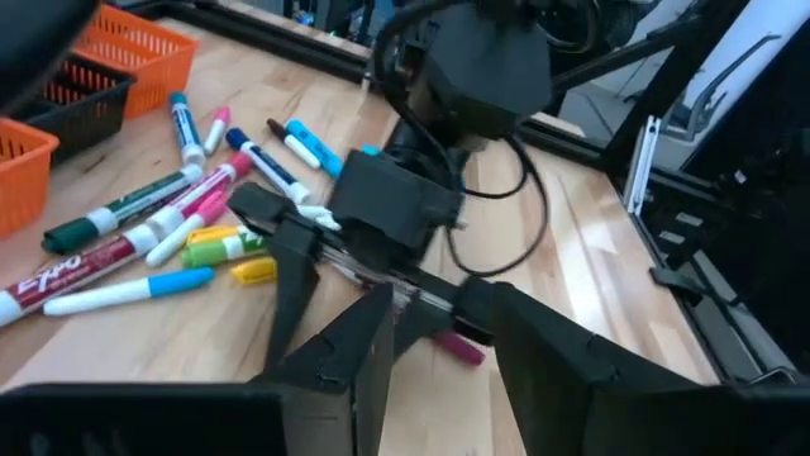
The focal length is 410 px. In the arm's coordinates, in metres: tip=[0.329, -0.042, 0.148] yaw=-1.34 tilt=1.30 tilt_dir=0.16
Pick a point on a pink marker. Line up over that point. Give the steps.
Pink marker: pixel (462, 348)
Where the gripper would land: below the picture
Gap right in the picture ≈ 0.072 m
Gap up in the picture ≈ 0.113 m
Picture right, in the arm's axes = (cos(yaw), sin(yaw)) = (cos(-1.34), sin(-1.34)) = (0.229, -0.973)
Picture up, in the arm's axes = (-sin(yaw), cos(yaw)) = (0.973, 0.229)
Move = gap right × picture right + gap up × picture up = 0.072 × (0.229, -0.973) + 0.113 × (0.973, 0.229) = (0.126, -0.044) m
Target = tip + move = (0.329, -0.042) + (0.126, -0.044) = (0.455, -0.086) m
Length of the move = √(0.126² + (-0.044)²) = 0.133 m
Already lined up (within 0.02 m)? 0.133 ≥ 0.02, so no
